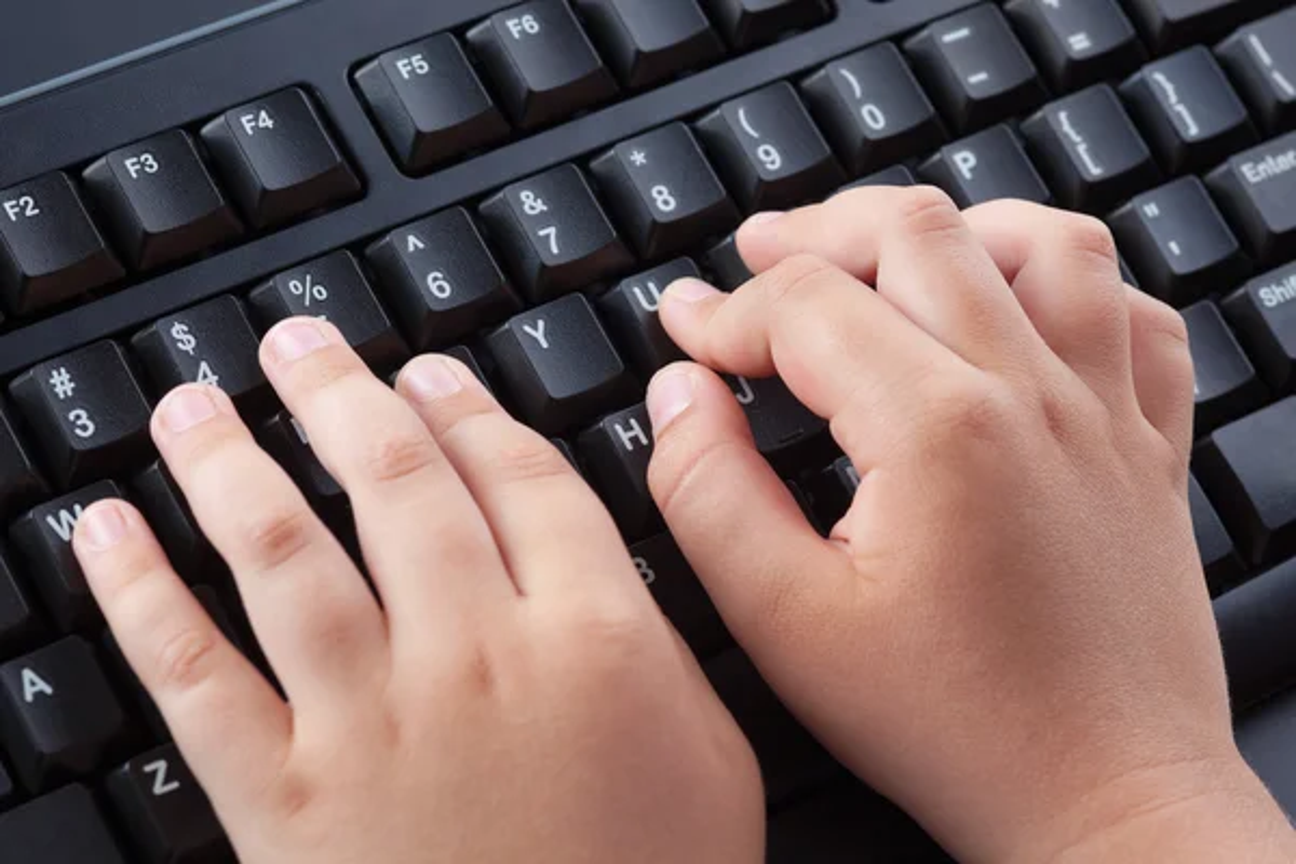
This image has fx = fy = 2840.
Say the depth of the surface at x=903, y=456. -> 0.405 m
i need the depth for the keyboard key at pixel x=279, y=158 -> 0.425 m
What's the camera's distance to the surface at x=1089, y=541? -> 0.410 m
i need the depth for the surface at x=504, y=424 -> 0.412 m
